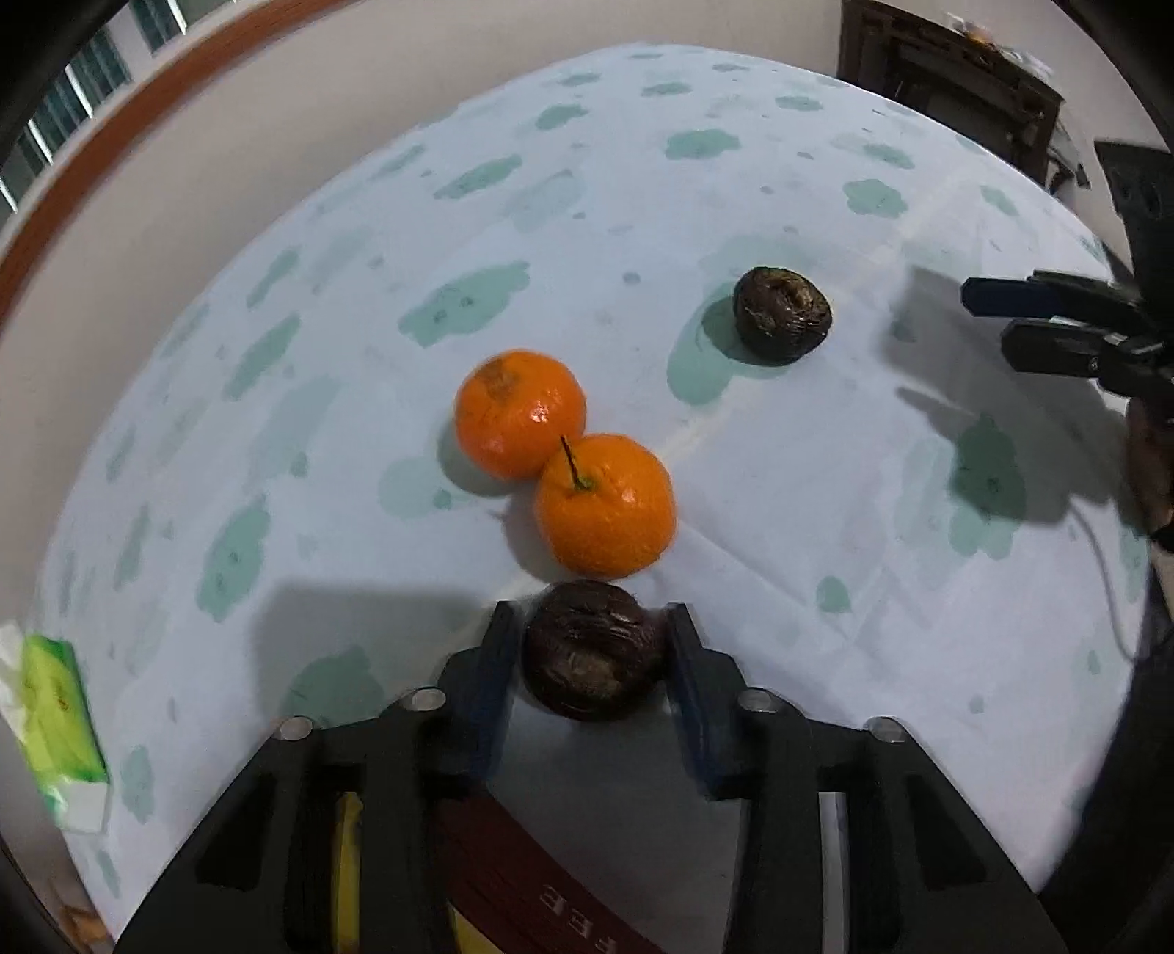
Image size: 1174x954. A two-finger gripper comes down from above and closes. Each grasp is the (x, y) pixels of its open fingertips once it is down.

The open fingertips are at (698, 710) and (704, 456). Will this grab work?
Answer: No

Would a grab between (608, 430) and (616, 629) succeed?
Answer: Yes

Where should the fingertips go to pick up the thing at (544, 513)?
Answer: [[514, 550], [706, 495]]

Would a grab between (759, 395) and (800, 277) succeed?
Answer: Yes

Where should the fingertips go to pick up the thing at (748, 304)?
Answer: [[773, 265], [784, 407]]

